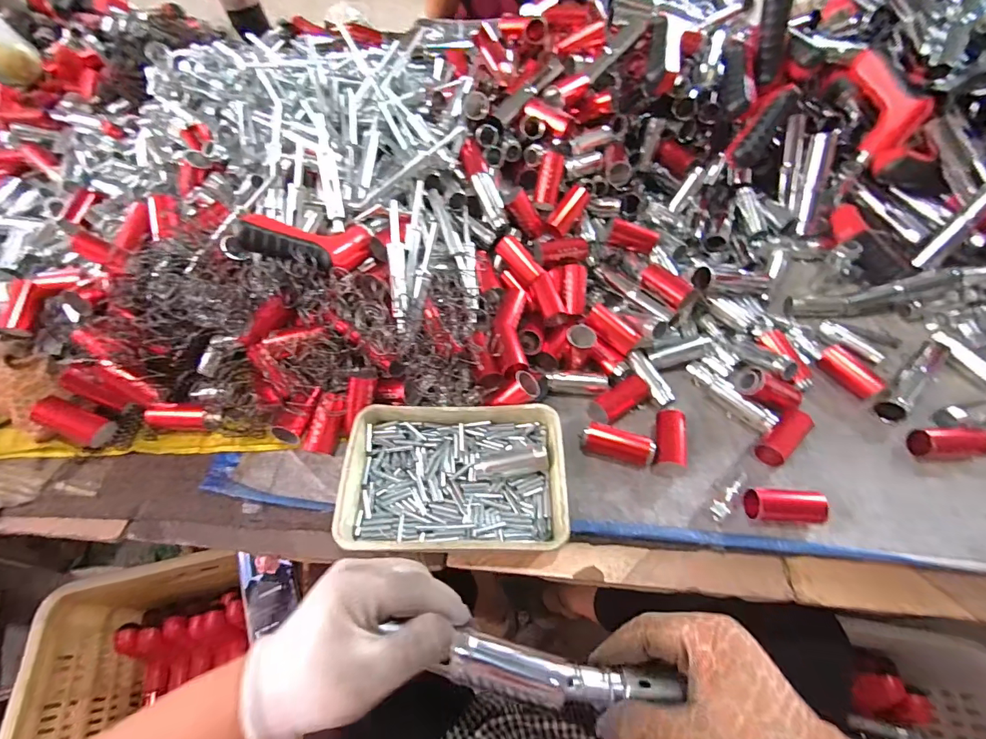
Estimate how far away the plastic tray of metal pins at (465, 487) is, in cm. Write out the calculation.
Edge pixels: (338, 484), (567, 483)
Real size ≈ 21.9 cm
Size in pixels = √((567 - 338)² + (484 - 483)²) = 229 px
Focal length ≈ 430 px
Depth = focal length × real size / size in pixels = 430 × 21.9 / 229 = 41.1 cm
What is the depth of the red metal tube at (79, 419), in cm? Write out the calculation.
Edge pixels: (33, 405), (112, 441)
Real size ≈ 8.8 cm
Size in pixels = √((112 - 33)² + (441 - 405)²) = 87 px
Depth = focal length × real size / size in pixels = 430 × 8.8 / 87 = 43.5 cm
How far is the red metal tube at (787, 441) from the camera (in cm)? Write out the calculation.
Edge pixels: (806, 413), (761, 462)
Real size ≈ 6.8 cm
Size in pixels = √((806 - 761)² + (462 - 413)²) = 67 px
Depth = focal length × real size / size in pixels = 430 × 6.8 / 67 = 43.6 cm
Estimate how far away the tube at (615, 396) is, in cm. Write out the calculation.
Edge pixels: (591, 418), (645, 382)
Real size ≈ 7.1 cm
Size in pixels = √((645 - 591)² + (418 - 382)²) = 65 px
Depth = focal length × real size / size in pixels = 430 × 7.1 / 65 = 47.0 cm
